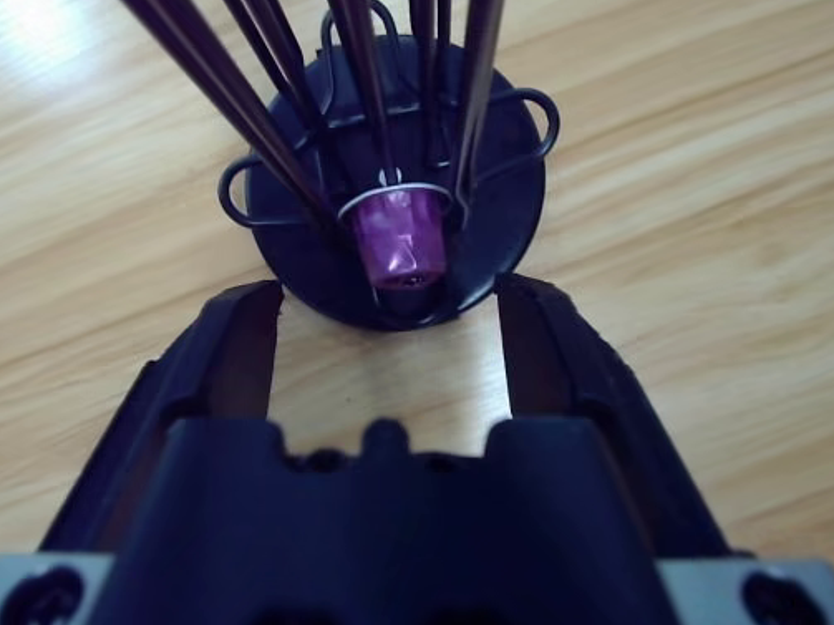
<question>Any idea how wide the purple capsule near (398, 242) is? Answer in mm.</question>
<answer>About 27 millimeters.</answer>
